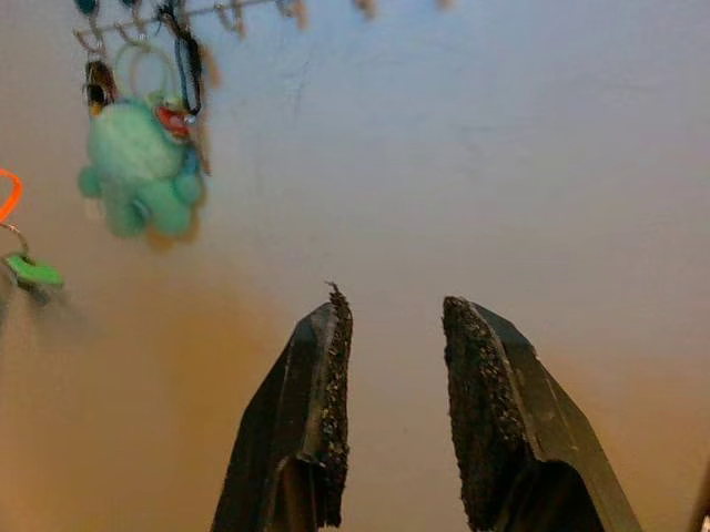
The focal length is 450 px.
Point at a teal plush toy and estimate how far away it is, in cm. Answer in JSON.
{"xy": [144, 176], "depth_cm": 30.2}
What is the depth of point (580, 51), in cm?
20.9
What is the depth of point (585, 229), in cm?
23.2
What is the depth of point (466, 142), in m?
0.243
